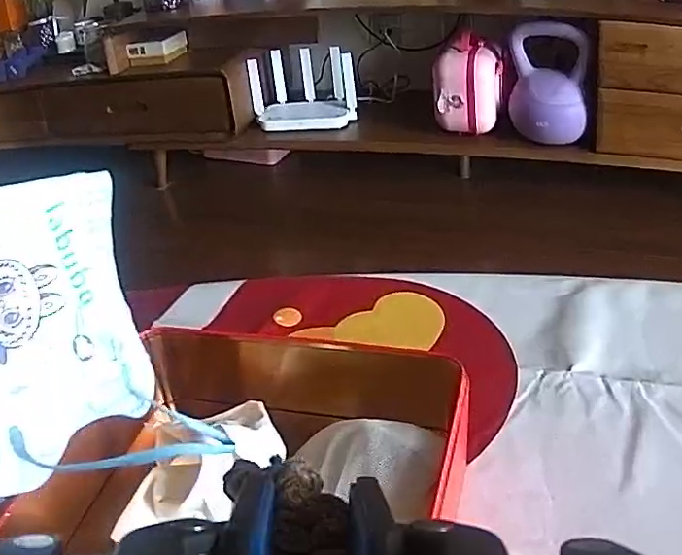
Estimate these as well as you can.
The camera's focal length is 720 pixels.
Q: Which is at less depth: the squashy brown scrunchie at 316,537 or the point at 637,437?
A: squashy brown scrunchie at 316,537
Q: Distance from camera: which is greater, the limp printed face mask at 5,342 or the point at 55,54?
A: point at 55,54
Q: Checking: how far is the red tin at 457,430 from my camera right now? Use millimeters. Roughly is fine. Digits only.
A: 299
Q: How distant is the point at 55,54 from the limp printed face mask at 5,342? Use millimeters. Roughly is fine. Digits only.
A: 1965
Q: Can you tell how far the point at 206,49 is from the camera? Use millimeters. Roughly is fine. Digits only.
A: 1718
